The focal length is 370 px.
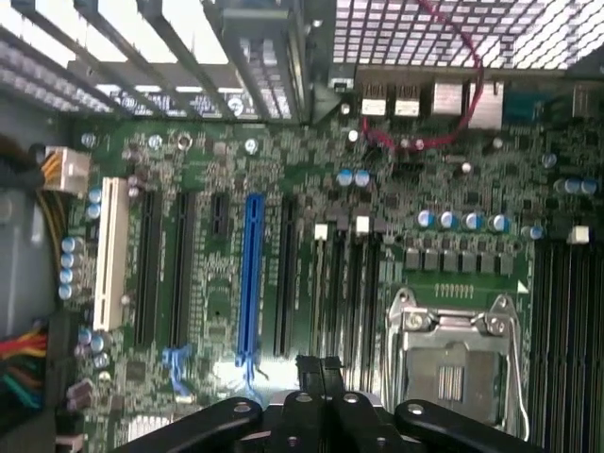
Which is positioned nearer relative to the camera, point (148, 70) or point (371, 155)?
point (148, 70)

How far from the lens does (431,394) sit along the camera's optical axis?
8.17 inches

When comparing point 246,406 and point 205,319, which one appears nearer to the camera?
point 246,406

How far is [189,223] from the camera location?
0.218 m

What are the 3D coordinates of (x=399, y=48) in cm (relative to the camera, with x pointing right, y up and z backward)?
(4.4, 8.1, -16.4)

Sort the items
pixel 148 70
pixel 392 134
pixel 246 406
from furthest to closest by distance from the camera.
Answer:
pixel 392 134
pixel 148 70
pixel 246 406

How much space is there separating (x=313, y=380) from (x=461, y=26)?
0.470 ft

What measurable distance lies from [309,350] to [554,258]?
0.482 ft

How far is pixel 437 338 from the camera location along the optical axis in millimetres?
205

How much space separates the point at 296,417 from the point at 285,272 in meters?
0.127

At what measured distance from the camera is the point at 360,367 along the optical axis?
211mm

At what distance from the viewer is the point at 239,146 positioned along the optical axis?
8.68 inches

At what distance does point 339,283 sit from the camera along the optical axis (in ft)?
0.699

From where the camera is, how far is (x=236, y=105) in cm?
19.2

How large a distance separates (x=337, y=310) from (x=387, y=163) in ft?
0.292

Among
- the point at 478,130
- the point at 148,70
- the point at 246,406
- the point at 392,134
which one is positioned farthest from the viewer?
the point at 392,134

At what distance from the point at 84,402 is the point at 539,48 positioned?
0.299 meters

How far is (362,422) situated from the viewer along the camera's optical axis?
0.087 meters

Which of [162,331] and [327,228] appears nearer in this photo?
[327,228]

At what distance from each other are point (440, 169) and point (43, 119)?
0.755 feet

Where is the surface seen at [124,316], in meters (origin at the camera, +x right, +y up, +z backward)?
(-0.106, -0.051, -0.220)

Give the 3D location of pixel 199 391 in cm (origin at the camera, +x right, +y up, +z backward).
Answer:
(-6.0, -9.4, -21.7)

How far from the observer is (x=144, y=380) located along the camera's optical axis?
0.219 m
